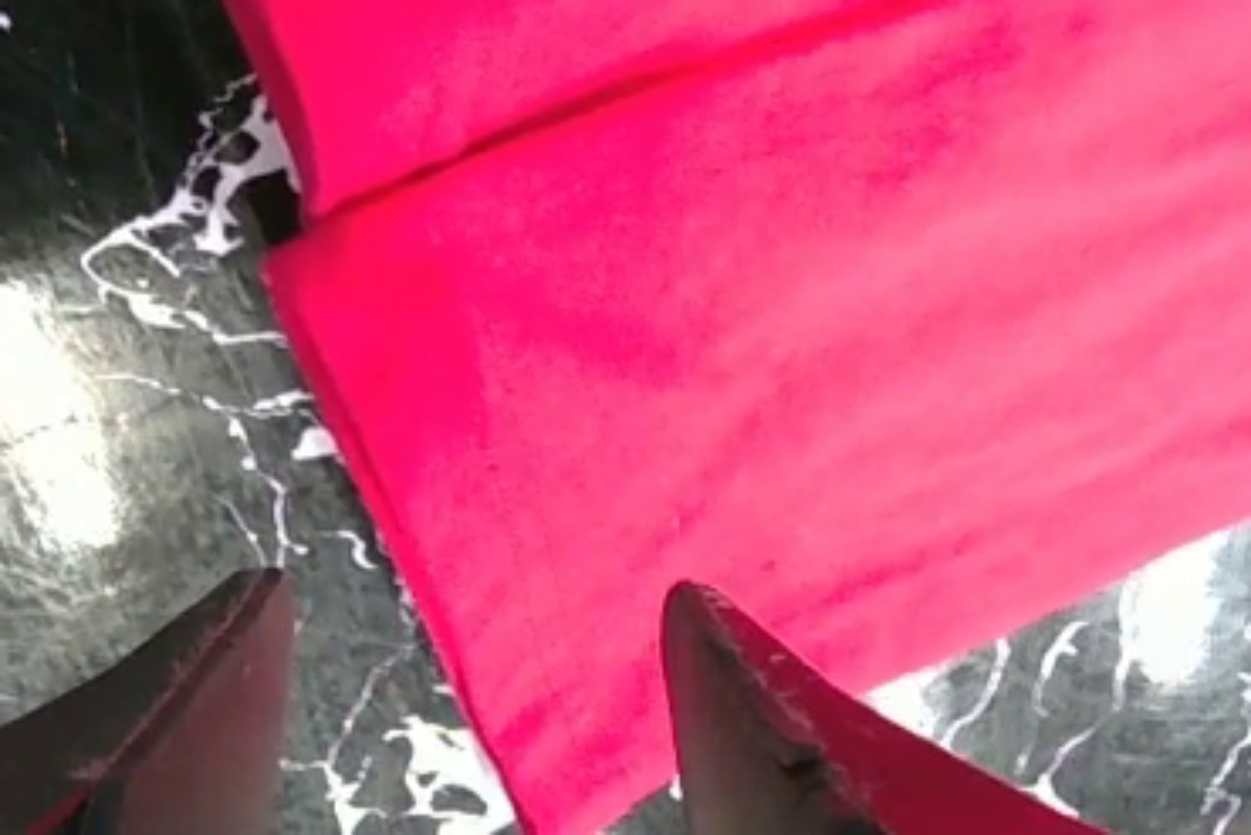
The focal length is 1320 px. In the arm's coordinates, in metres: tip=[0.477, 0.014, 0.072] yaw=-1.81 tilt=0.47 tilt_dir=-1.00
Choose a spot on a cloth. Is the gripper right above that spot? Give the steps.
Cloth: at (941, 133)
Going straight down, the gripper lands at: (367, 408)
Gap right in the image ≈ 0.089 m
Gap up in the image ≈ 0.032 m
Image right, in the arm's axes = (cos(yaw), sin(yaw)) = (cos(-1.81), sin(-1.81)) = (-0.237, -0.972)
Image up, in the arm's axes = (-sin(yaw), cos(yaw)) = (0.972, -0.237)
Move = gap right × image right + gap up × image up = 0.089 × (-0.237, -0.972) + 0.032 × (0.972, -0.237) = (0.010, -0.094) m
Goal = tip + move = (0.477, 0.014) + (0.010, -0.094) = (0.487, -0.080) m
Length of the move = √(0.010² + (-0.094)²) = 0.095 m
Lined up (within 0.02 m)? 0.095 ≥ 0.02, so no
